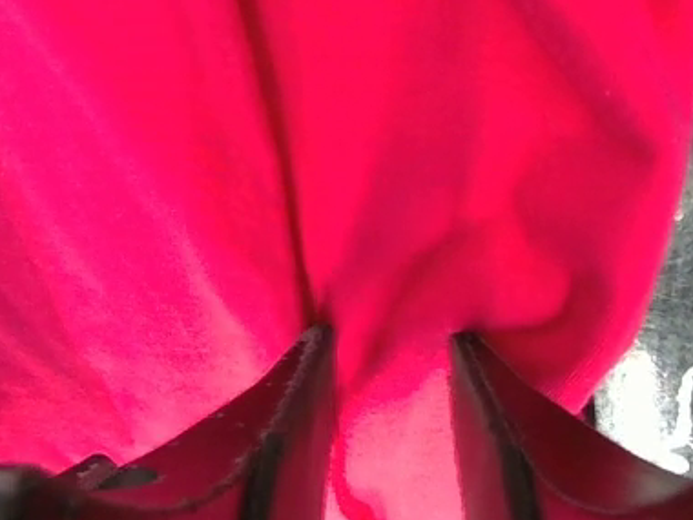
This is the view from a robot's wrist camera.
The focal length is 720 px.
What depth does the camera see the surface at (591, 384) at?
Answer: Around 137 millimeters.
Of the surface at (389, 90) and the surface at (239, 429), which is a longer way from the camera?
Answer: The surface at (389, 90).
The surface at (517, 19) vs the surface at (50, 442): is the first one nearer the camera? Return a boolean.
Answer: True
